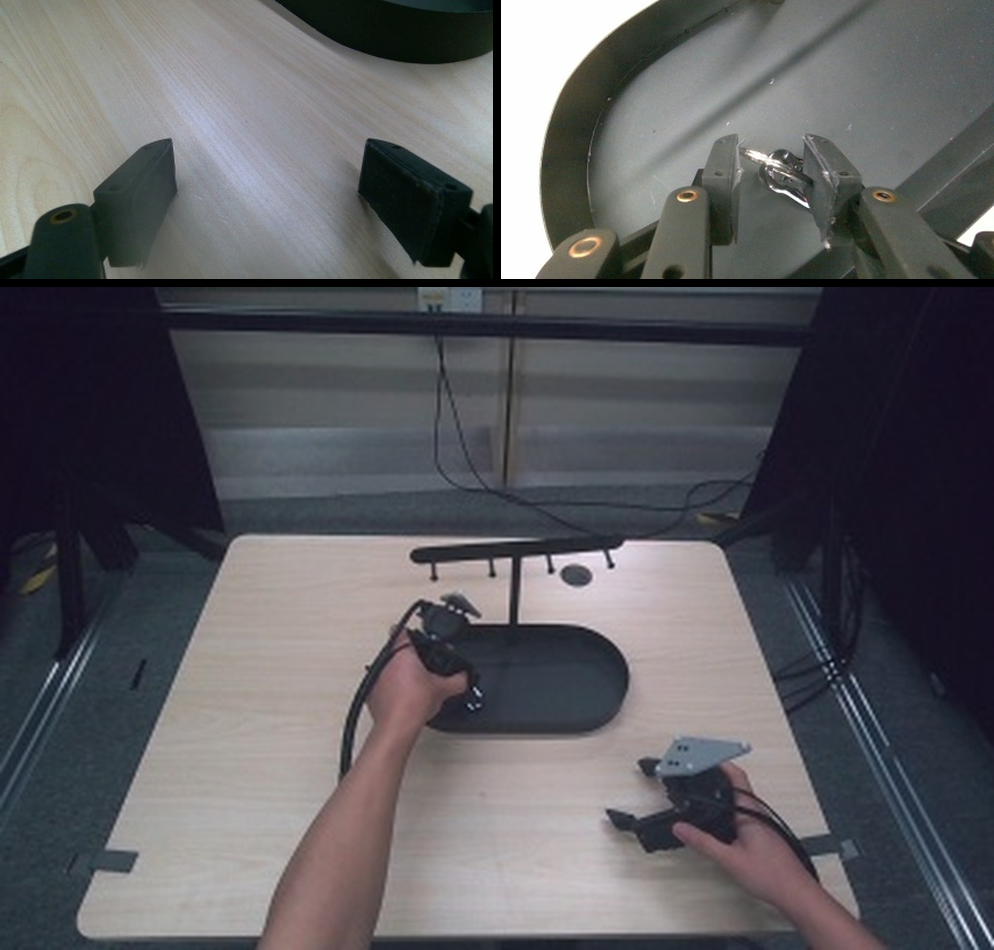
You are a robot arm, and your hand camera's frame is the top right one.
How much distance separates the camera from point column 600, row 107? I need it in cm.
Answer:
12.5
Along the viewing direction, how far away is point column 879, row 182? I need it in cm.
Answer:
13.2
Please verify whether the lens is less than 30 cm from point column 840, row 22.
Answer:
Yes
